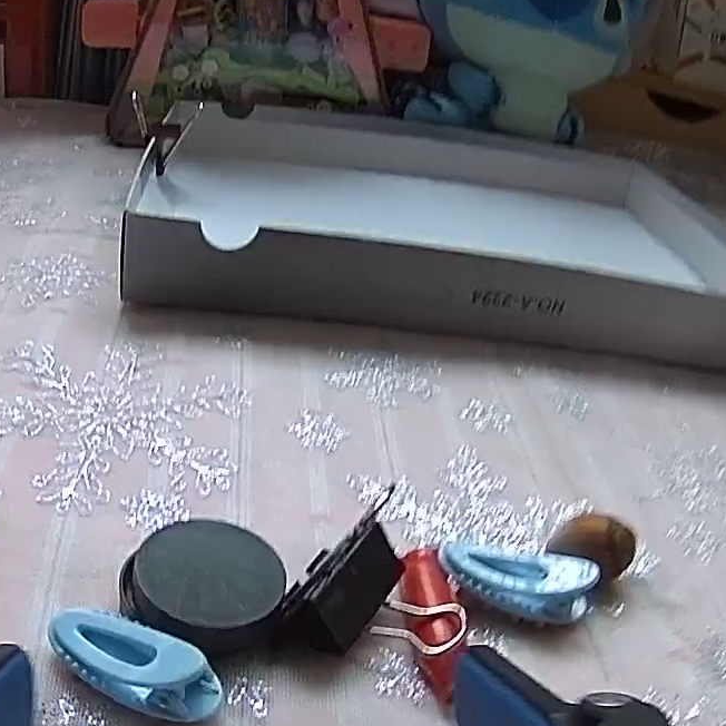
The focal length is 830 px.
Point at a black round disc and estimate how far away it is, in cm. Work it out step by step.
Location: (203, 581)
Opposite edges: (138, 549), (273, 614)
Span in pixels = √((273 - 138)² + (614 - 549)²) = 150 px
True span ≈ 3.3 cm
Depth = focal length × true span / span in pixels = 830 × 3.3 / 150 = 18.3 cm
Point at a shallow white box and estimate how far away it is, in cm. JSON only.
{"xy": [469, 225], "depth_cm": 42.4}
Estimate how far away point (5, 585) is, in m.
0.187
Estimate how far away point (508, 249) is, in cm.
40.1
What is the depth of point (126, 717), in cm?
16.2
